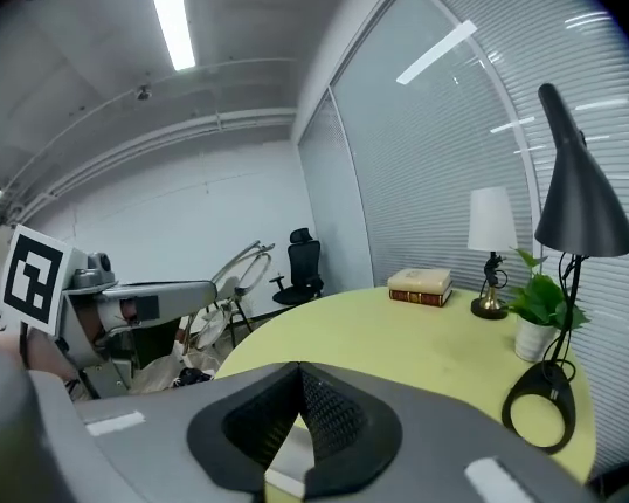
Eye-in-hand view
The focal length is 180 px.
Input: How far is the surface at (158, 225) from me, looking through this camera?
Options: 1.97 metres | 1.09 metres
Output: 1.97 metres
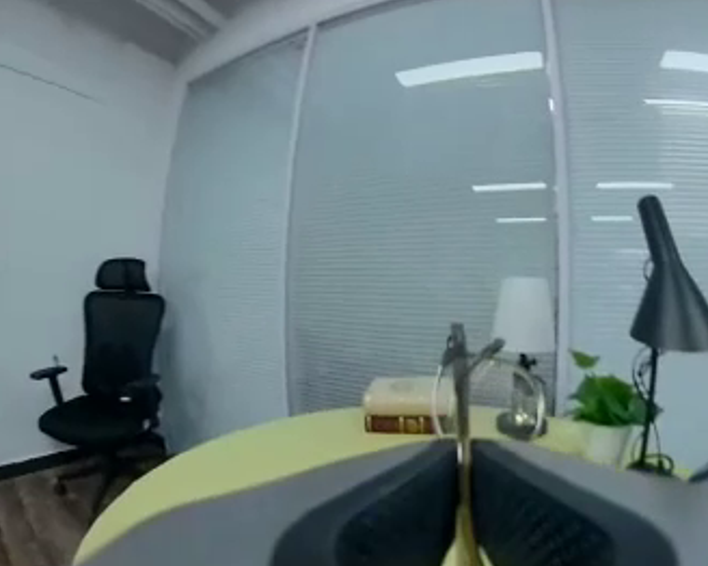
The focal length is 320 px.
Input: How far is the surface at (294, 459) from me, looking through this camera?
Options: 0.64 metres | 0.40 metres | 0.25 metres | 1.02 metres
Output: 0.64 metres
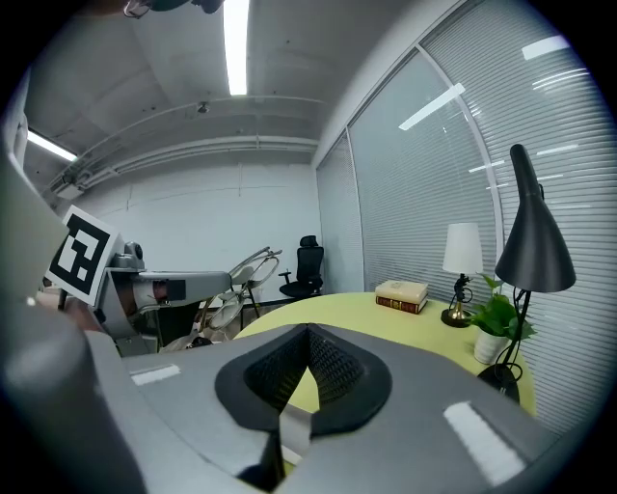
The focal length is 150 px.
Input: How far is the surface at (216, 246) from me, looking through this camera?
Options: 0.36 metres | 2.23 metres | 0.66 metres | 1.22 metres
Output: 2.23 metres
